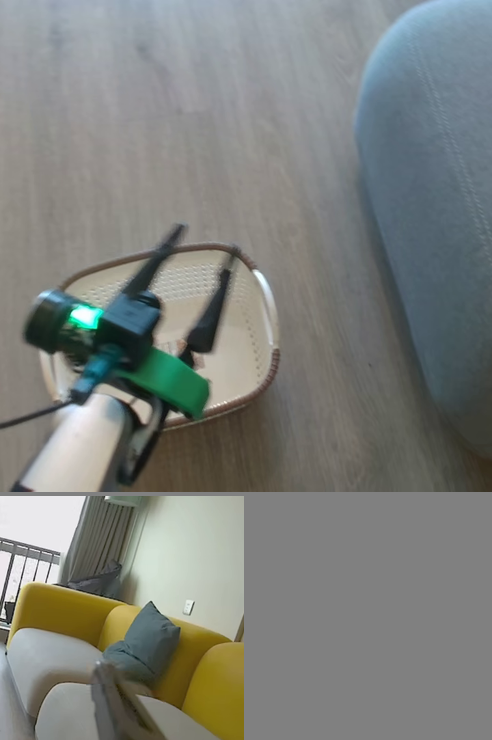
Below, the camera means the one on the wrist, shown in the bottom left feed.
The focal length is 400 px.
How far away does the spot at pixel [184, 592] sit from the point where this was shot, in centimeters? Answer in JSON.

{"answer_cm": 245.4}

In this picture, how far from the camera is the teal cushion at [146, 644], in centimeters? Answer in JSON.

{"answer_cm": 177.4}

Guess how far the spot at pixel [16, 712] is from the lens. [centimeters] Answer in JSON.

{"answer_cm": 190.0}

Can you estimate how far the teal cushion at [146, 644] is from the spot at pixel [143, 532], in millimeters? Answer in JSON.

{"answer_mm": 1691}

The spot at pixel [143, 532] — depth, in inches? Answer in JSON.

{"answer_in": 129.1}

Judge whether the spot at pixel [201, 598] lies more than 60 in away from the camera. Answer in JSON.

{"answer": true}

